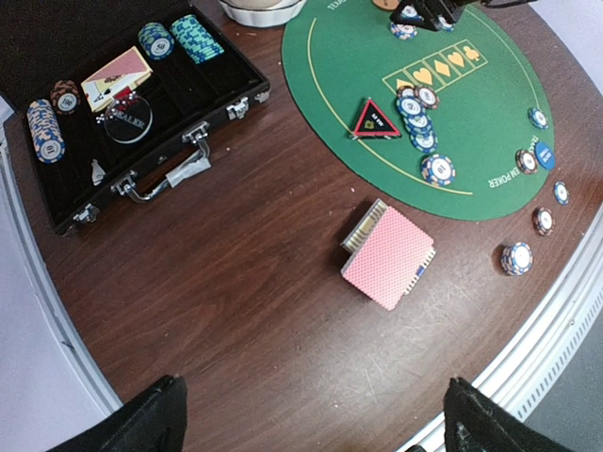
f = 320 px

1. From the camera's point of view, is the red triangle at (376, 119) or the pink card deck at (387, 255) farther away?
red triangle
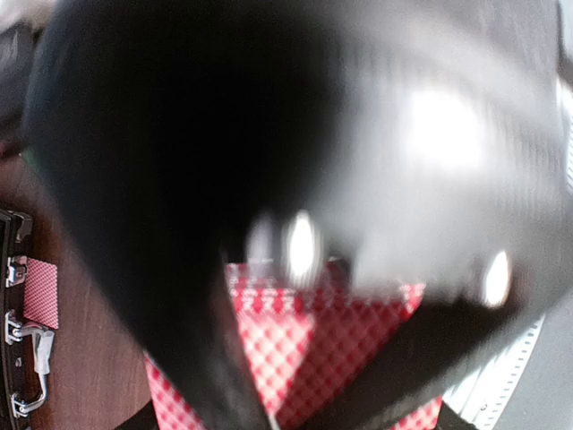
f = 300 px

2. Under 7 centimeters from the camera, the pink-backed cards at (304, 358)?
yes
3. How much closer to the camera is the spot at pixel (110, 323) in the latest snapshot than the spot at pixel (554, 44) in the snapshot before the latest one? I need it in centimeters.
27.5
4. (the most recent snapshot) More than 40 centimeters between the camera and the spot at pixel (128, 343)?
no
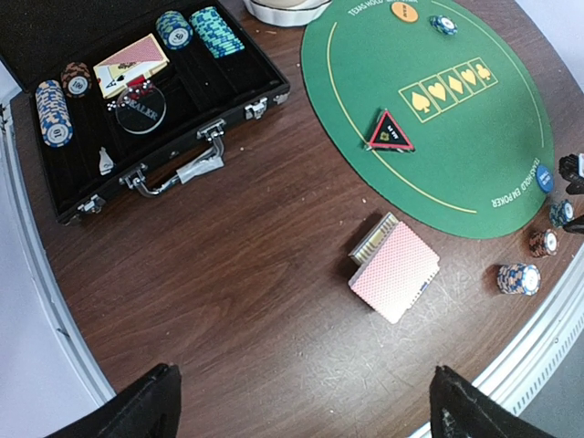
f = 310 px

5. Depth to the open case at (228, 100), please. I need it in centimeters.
31.8
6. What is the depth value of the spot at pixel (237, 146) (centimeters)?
33.9
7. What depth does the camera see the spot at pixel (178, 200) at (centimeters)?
32.0
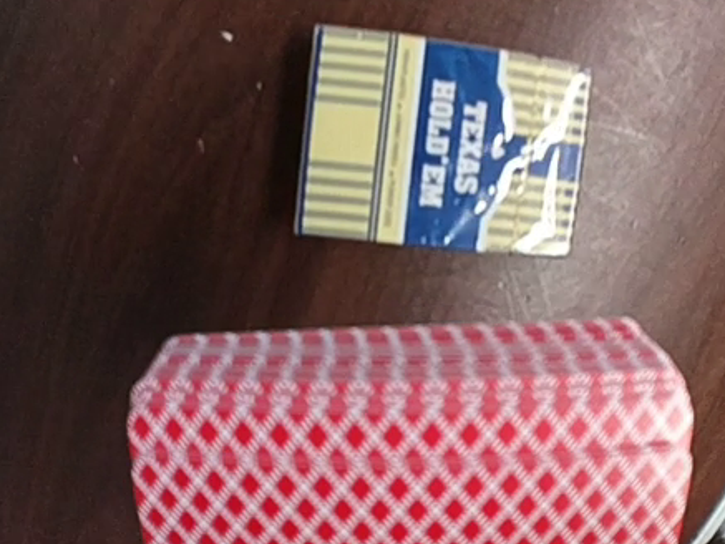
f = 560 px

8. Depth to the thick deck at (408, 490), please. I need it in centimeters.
5.3
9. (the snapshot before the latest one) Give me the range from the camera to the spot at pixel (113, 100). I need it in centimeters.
29.9
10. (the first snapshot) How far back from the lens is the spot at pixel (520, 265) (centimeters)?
35.0
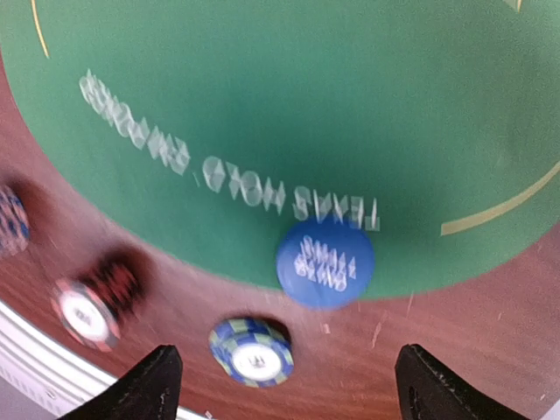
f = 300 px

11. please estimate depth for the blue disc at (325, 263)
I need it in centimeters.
13.8
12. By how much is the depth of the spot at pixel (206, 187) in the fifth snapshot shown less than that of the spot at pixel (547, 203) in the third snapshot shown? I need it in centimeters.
27.1
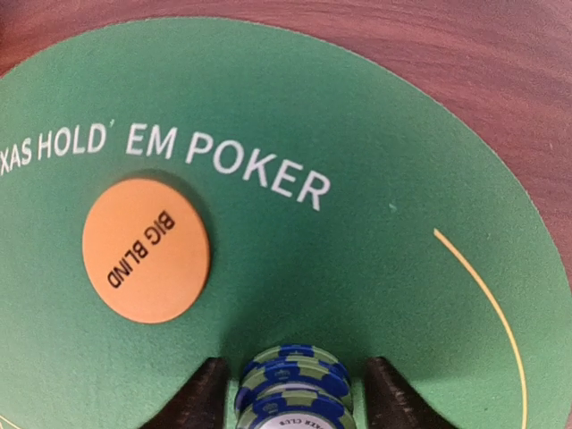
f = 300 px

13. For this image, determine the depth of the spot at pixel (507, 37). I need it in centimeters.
9.3
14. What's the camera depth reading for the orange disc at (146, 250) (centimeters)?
9.3
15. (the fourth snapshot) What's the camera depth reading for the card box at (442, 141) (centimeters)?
16.8
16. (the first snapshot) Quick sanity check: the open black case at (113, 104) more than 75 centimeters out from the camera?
no
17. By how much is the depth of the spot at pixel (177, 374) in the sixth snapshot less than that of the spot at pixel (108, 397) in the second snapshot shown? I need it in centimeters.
12.6
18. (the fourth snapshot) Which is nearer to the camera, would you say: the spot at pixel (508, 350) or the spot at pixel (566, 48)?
spot at pixel (508, 350)
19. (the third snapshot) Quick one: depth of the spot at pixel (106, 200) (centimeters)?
28.8
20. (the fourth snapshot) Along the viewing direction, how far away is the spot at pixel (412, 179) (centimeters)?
17.0
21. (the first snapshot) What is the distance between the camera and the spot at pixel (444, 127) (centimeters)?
39.2
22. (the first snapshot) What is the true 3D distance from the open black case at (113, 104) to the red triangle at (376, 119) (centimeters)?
32.6
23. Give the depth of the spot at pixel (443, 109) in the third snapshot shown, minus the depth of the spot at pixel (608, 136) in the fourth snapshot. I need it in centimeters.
20.3
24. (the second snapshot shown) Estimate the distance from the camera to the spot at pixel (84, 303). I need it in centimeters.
21.6
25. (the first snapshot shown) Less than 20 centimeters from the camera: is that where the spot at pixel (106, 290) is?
no
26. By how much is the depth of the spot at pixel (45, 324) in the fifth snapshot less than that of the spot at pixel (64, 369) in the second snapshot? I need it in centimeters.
5.7
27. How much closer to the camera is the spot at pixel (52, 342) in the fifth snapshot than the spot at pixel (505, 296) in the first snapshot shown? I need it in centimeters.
20.2
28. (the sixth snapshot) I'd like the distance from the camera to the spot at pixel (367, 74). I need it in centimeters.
9.2
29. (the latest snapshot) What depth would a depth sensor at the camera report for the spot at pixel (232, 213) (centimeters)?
9.4
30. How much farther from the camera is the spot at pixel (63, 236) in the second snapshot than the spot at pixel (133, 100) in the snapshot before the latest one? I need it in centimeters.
9.0
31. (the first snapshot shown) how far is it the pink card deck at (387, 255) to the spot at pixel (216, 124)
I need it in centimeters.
23.5
